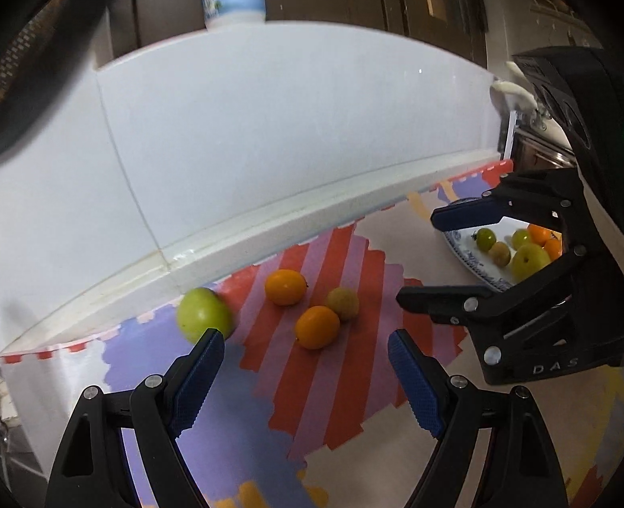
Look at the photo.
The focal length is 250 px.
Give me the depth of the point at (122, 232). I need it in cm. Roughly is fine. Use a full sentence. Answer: The point at (122, 232) sits 17 centimeters from the camera.
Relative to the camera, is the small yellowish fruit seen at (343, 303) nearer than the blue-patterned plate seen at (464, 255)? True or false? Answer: true
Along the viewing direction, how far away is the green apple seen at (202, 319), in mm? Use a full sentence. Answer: The camera is separated from the green apple seen at (202, 319) by 167 millimeters.
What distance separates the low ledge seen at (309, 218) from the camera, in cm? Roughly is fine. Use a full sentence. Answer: Along the camera's viewing axis, the low ledge seen at (309, 218) is 26 centimeters out.
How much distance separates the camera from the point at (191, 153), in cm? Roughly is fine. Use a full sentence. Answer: The point at (191, 153) is at a depth of 18 centimeters.
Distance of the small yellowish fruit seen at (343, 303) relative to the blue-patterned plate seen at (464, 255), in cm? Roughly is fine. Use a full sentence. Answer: From the blue-patterned plate seen at (464, 255) to the small yellowish fruit seen at (343, 303) it is 15 centimeters.
